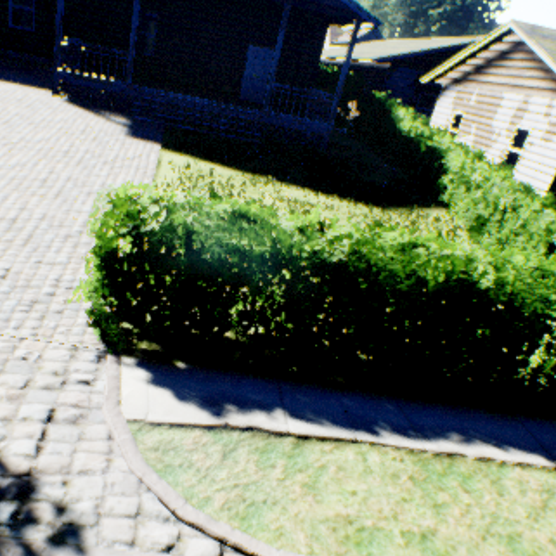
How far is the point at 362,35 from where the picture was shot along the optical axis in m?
83.3

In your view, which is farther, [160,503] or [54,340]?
[54,340]

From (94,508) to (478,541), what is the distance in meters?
3.67

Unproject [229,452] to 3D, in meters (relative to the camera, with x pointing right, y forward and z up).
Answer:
(-0.53, 5.64, -1.85)

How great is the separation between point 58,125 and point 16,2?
66.0 feet

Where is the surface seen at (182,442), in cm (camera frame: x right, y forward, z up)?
(-102, 560, -174)

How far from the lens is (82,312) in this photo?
7.79 metres

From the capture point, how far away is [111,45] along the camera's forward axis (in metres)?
24.0

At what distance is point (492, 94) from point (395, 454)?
19.9 meters

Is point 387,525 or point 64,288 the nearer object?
point 387,525

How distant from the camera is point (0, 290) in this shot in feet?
25.5

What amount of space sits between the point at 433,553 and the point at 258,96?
23.4 m

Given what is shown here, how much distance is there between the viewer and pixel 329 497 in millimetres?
5389

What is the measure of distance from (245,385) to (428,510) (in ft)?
8.46

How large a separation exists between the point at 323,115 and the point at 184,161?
8377 mm

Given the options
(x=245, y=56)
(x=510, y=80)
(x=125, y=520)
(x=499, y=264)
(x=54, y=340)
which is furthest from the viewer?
(x=245, y=56)

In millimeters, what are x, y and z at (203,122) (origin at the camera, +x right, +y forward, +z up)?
(-2873, 20936, 5615)

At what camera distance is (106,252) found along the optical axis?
6.65 meters

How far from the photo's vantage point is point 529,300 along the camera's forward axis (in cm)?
770

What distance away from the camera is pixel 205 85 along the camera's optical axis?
2517 centimetres

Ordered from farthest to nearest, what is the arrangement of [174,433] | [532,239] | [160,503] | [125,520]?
[532,239], [174,433], [160,503], [125,520]

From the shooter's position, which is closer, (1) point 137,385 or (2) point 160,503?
(2) point 160,503

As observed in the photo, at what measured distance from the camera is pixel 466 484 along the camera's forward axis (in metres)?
6.21
